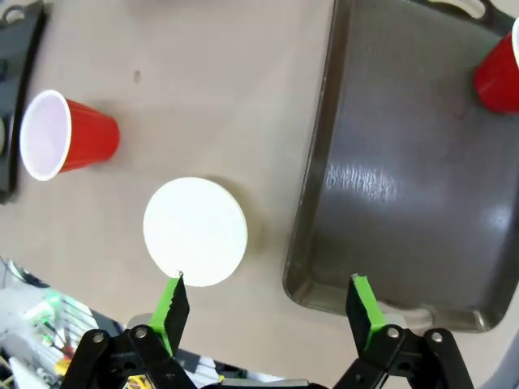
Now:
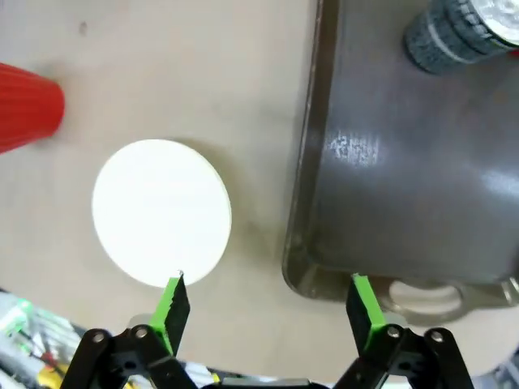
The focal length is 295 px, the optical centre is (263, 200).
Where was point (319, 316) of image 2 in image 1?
[311, 324]
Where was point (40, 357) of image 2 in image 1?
[60, 349]
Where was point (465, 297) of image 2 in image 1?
[436, 319]
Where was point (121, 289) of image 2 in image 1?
[153, 289]
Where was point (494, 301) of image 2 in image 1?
[463, 325]
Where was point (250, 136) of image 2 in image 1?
[266, 178]
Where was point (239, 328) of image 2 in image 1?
[247, 329]
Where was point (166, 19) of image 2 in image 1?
[205, 78]
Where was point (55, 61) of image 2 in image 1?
[111, 98]
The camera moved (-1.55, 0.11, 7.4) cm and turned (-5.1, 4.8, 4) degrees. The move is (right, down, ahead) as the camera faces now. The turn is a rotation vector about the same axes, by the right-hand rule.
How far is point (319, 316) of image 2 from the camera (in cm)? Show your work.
Same point in image 1: (311, 324)
Lens distortion: too large to triangulate
Depth ~ 26.7 cm
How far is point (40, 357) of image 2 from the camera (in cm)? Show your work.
Same point in image 1: (60, 349)
Lens distortion: too large to triangulate
Depth ~ 47.8 cm
